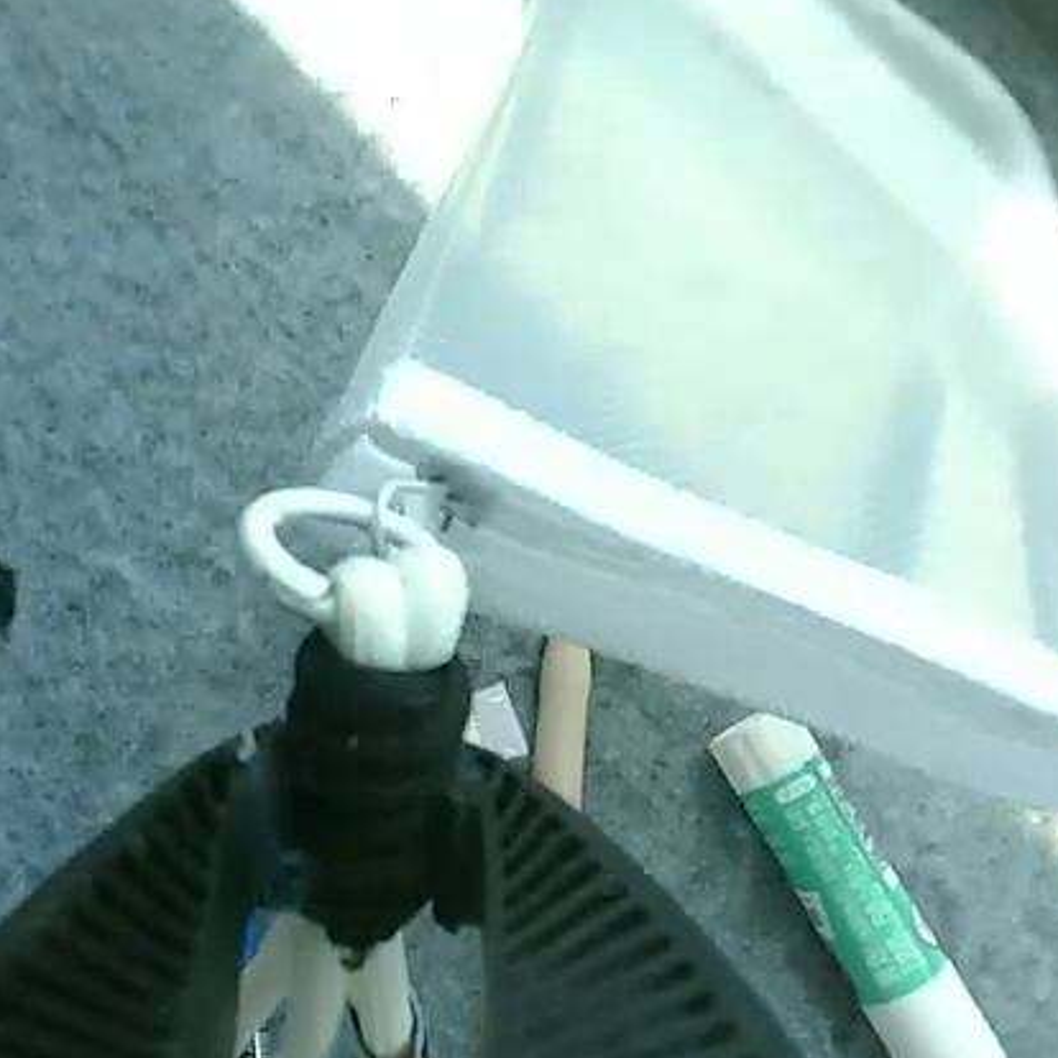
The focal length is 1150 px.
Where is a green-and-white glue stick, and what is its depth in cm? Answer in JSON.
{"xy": [852, 900], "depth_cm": 22.8}
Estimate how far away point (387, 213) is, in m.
0.27
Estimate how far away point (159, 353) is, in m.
0.26
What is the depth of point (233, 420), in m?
0.26
